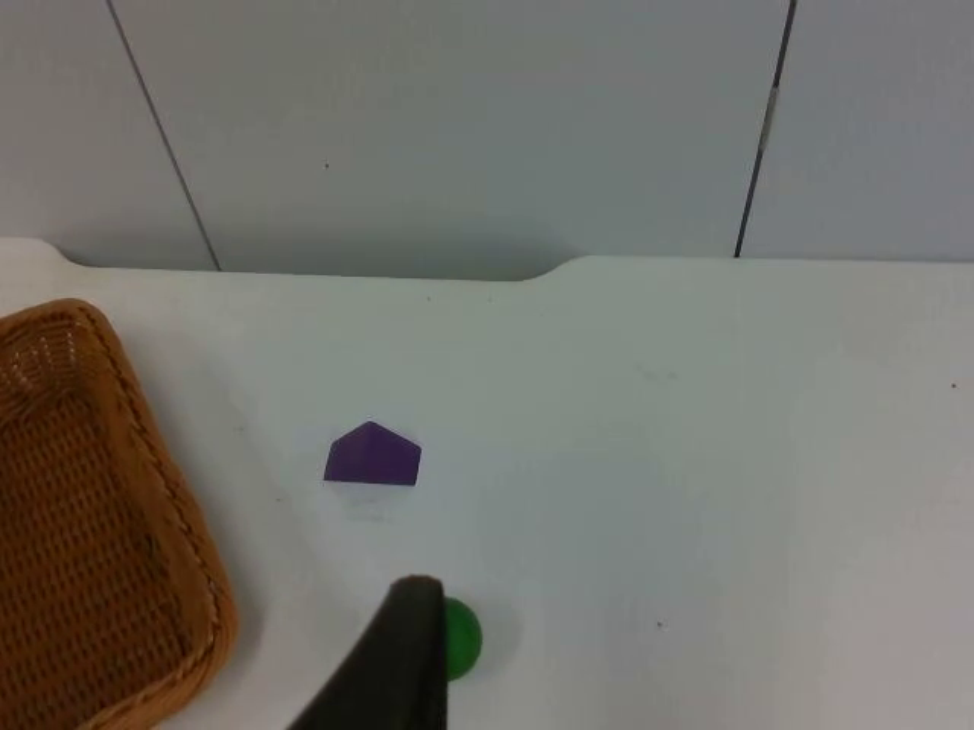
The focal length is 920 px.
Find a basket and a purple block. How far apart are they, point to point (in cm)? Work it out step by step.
Basket: pixel (119, 616), depth ≈ 53.2 cm
Purple block: pixel (370, 455), depth ≈ 59.8 cm
Gap across the image ≈ 16.0 cm
Depth gap = 59.8 - 53.2 = 6.6 cm
Straight-line distance = sqrt(gap across the image^2 + depth gap^2) = sqrt(16.0^2 + 6.6^2) = 17.3 cm
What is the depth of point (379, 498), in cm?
57.9
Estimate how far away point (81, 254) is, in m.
0.760
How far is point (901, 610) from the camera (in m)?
0.513
